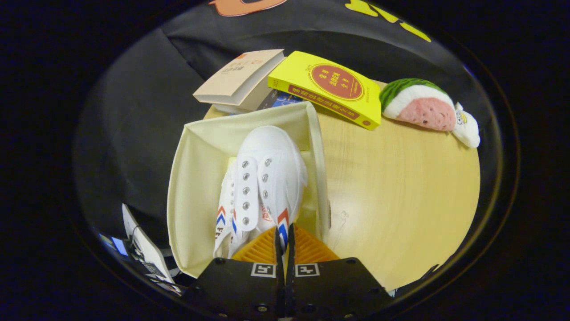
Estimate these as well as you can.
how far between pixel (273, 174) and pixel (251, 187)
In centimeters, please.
2.6 centimeters.
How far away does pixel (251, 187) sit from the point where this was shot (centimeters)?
13.4 centimeters.
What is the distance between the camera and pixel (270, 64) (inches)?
11.1 inches.
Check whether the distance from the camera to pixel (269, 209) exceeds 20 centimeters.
No.
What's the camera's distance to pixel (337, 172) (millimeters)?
271 millimeters.
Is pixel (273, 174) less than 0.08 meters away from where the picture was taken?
No.
